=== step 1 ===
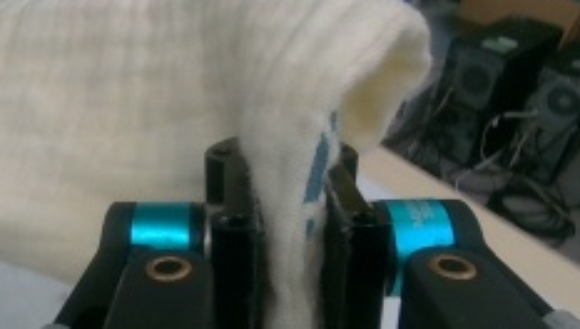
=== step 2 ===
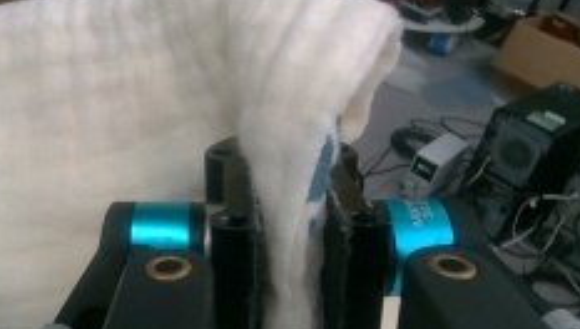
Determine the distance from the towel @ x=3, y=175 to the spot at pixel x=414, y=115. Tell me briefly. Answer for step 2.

Somewhere around 217.5 cm.

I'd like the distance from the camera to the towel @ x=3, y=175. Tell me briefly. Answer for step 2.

Maybe 13.5 cm.

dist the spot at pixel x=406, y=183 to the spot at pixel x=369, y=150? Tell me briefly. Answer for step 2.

About 26.8 cm apart.

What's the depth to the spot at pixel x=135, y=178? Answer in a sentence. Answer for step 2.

It's roughly 13.9 cm from the lens.

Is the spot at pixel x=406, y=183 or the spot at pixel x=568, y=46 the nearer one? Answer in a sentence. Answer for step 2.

The spot at pixel x=406, y=183 is the nearer one.

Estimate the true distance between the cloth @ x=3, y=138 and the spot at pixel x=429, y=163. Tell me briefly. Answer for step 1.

roughly 167.1 cm

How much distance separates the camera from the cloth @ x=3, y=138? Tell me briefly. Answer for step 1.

Roughly 13.1 cm.

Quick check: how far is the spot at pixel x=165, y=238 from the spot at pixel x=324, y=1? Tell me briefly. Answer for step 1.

Close to 4.9 cm.

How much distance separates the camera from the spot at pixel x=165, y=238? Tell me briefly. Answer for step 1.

7.9 cm or so.

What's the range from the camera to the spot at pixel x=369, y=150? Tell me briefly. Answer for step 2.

193.5 cm, roughly.

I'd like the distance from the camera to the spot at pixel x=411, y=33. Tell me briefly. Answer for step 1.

Estimated at 9.8 cm.

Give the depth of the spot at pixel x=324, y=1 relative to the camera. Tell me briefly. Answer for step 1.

Estimated at 9.6 cm.

